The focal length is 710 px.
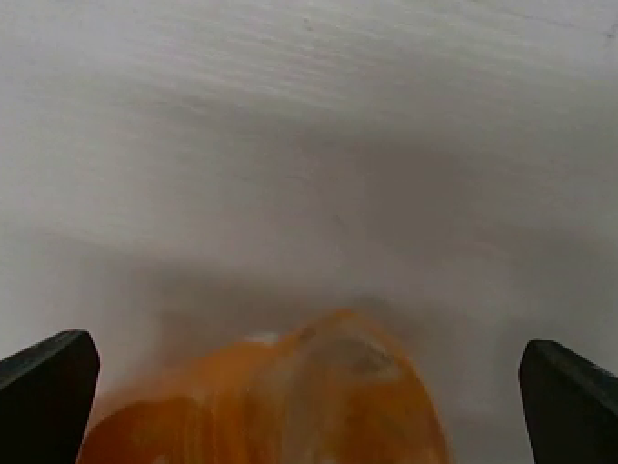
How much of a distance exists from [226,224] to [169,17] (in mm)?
46

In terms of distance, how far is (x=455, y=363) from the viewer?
16.9 centimetres

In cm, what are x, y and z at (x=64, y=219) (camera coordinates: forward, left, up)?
(17.5, 5.9, 0.3)

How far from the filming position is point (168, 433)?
0.414ft

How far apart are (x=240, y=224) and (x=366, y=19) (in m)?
0.054

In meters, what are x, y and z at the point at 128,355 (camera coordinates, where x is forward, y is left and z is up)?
(0.187, 0.047, -0.033)

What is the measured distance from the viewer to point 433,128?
5.87 inches

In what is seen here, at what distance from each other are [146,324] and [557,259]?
0.102 m

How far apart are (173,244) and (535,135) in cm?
8.6

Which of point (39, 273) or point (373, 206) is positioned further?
point (39, 273)

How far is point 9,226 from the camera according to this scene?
17.9 cm

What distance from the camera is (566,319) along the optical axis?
0.522ft

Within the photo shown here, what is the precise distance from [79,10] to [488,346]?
0.117 metres

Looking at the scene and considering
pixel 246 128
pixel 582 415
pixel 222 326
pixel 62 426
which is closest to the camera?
pixel 582 415

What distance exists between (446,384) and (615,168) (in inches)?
2.54

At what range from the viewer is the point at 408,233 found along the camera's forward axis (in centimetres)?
15.9

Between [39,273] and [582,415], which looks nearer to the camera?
[582,415]

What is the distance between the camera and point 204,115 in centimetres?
15.8

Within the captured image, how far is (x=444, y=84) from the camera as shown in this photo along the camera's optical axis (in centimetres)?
14.5

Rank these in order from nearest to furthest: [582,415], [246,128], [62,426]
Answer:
[582,415] → [62,426] → [246,128]

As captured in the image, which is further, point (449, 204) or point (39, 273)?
point (39, 273)

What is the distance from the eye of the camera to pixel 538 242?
0.504ft

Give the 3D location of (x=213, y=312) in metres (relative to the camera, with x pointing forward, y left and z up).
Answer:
(0.177, 0.024, -0.020)
